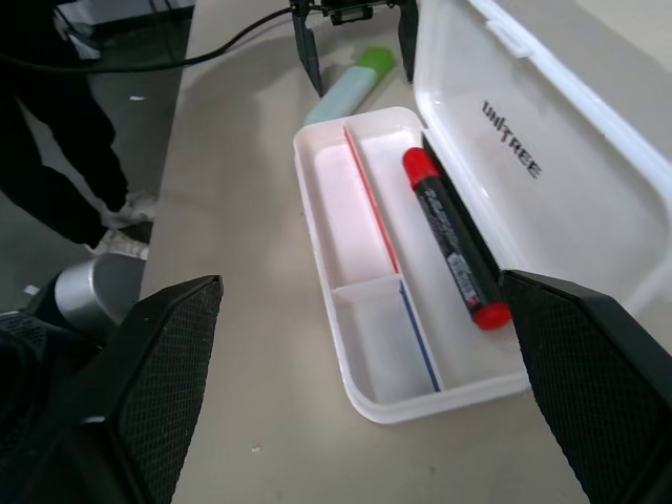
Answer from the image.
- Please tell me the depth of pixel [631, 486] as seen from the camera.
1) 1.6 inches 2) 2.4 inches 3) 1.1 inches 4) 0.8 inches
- 2) 2.4 inches
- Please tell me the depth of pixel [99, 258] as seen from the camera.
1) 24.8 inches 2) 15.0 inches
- 2) 15.0 inches
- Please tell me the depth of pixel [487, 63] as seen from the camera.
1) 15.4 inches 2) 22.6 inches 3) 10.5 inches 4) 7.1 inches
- 4) 7.1 inches
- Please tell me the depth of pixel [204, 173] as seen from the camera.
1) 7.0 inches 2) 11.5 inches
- 2) 11.5 inches
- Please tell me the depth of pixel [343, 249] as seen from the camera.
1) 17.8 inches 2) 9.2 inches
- 2) 9.2 inches
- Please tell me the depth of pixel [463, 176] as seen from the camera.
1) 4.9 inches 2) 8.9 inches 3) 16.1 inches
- 2) 8.9 inches
